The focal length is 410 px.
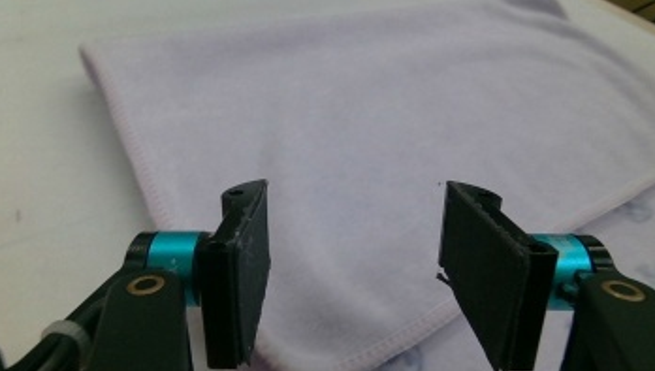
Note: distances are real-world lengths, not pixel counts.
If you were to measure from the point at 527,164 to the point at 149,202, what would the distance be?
7.53 inches

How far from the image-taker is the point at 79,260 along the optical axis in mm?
141

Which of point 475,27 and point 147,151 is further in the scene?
point 475,27

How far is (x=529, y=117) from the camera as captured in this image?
0.26 meters

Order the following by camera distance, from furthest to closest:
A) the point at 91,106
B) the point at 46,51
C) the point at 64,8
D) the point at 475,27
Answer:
the point at 475,27 → the point at 64,8 → the point at 46,51 → the point at 91,106

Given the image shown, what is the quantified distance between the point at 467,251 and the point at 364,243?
7.8 centimetres

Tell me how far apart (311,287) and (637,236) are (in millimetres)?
164

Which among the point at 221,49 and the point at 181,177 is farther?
the point at 221,49

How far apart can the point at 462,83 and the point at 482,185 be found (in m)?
0.10

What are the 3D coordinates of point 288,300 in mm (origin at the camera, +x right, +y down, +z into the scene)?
(-14, 41, 145)

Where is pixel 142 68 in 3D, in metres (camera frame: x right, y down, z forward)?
(-0.101, -0.064, 0.221)

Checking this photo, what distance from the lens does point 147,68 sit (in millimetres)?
222

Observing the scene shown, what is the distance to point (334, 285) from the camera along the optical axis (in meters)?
0.15

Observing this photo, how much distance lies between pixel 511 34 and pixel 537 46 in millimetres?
23

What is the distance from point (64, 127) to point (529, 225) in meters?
0.22

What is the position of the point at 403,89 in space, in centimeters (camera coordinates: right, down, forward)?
(4.7, -5.9, 25.4)

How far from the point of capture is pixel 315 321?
0.14m

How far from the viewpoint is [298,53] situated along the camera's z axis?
0.861 ft

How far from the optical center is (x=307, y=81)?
0.793 ft

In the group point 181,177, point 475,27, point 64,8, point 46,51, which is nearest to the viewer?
point 181,177

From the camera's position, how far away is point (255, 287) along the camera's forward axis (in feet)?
0.28

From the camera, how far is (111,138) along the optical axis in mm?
184

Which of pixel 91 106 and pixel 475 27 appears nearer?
pixel 91 106
